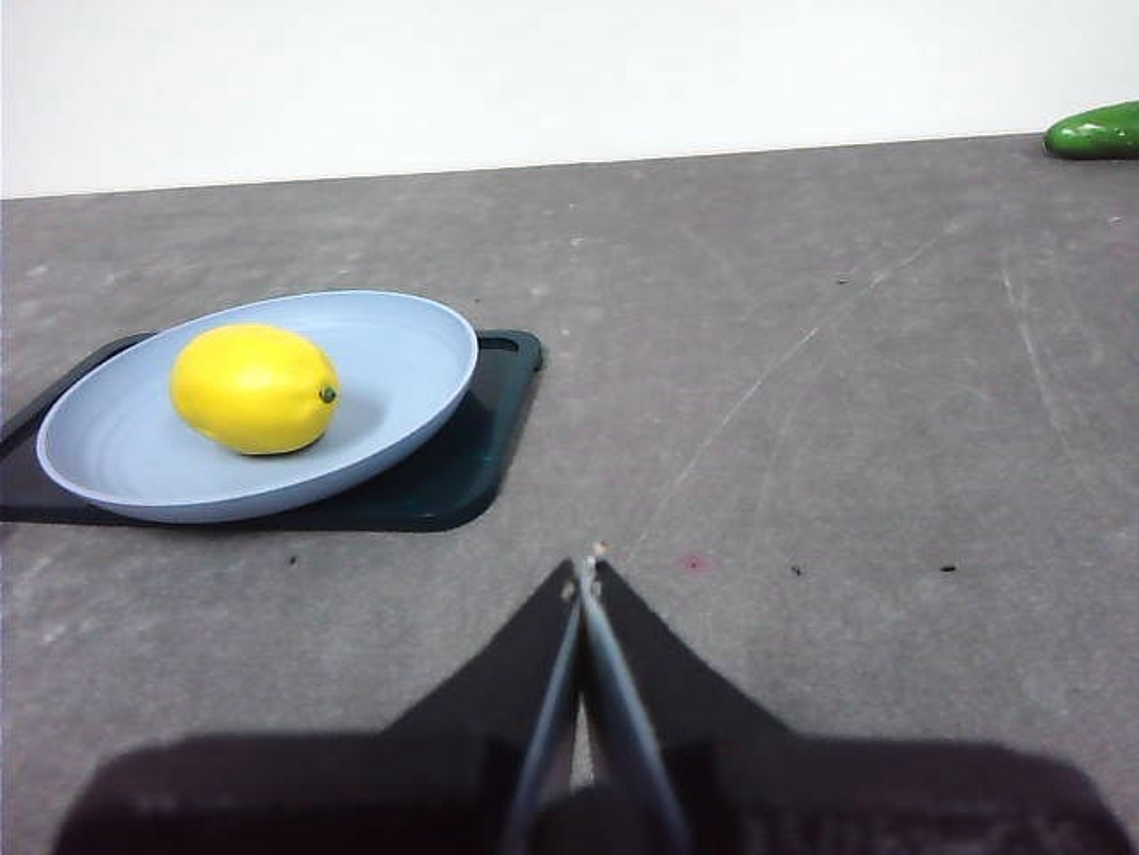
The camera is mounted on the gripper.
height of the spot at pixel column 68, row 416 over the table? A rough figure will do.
Approx. 1 inch
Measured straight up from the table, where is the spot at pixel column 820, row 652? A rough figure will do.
Approx. 0 inches
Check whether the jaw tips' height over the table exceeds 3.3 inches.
Yes
